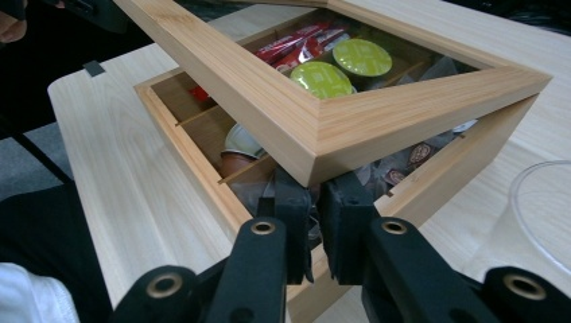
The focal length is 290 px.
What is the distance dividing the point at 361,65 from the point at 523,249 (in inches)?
6.93

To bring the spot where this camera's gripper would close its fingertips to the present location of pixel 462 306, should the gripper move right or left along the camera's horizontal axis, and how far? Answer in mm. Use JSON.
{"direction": "right", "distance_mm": 20}

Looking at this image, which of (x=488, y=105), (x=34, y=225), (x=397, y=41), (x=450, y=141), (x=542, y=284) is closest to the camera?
(x=542, y=284)

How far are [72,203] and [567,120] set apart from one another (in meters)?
0.547

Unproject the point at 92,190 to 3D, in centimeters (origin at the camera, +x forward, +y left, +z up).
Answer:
(28.0, 18.5, -2.8)

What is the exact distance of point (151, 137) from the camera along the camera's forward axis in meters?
0.322

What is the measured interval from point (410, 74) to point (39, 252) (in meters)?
0.404

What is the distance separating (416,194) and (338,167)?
0.095 m

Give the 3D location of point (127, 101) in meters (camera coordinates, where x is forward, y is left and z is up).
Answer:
(0.372, 0.201, 0.076)

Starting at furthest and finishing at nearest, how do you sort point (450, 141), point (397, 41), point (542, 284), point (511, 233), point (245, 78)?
point (397, 41) > point (450, 141) > point (511, 233) > point (245, 78) > point (542, 284)

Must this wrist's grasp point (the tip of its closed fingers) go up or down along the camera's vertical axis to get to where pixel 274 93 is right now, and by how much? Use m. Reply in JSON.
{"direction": "up", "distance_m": 0.029}

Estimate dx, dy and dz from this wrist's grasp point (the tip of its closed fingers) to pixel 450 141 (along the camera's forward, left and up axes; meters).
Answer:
(0.071, -0.095, 0.019)

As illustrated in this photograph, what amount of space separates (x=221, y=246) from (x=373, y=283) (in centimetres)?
18.1

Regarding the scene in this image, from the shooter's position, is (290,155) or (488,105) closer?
(290,155)

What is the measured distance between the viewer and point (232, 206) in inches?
6.50

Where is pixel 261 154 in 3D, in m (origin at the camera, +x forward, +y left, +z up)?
(0.224, 0.018, 0.005)

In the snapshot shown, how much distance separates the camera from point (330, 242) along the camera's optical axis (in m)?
0.079

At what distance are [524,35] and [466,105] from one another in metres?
0.393

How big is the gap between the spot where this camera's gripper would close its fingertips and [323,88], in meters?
0.147

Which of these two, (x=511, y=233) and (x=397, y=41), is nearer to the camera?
(x=511, y=233)

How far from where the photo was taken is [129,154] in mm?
308

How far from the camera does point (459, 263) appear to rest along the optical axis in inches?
8.18

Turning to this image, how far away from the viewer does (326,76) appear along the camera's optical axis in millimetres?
248

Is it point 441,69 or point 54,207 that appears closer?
point 441,69

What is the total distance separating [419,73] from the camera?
0.240 metres

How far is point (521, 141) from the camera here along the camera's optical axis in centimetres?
27.6

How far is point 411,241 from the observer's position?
0.064m
